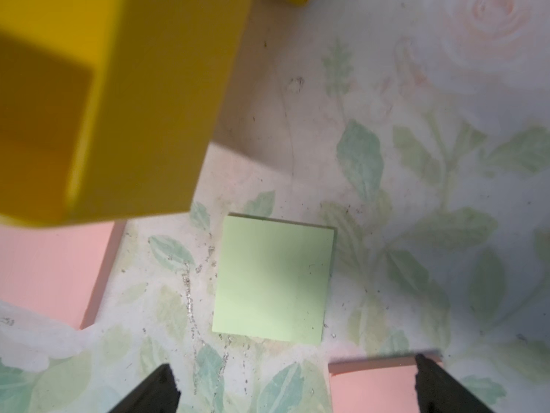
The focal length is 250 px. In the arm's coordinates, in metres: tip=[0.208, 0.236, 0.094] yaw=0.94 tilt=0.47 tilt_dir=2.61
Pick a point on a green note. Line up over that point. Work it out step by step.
Green note: pixel (274, 255)
Going straight down, the gripper lands at: (295, 306)
Gap right in the picture: about -0.016 m
Gap up in the picture: about 0.033 m
Picture right, in the arm's axes = (cos(yaw), sin(yaw)) = (cos(0.94), sin(0.94)) = (0.590, 0.808)
Picture up, in the arm's axes = (-sin(yaw), cos(yaw)) = (-0.808, 0.590)
Move = gap right * picture right + gap up * picture up = -0.016 * (0.590, 0.808) + 0.033 * (-0.808, 0.590) = (-0.036, 0.007) m
New position = tip + move = (0.208, 0.236) + (-0.036, 0.007) = (0.172, 0.243) m
Length of the move = sqrt((-0.036)^2 + 0.007^2) = 0.037 m
Lined up before moving (within 0.02 m)? 0.037 >= 0.02, so no
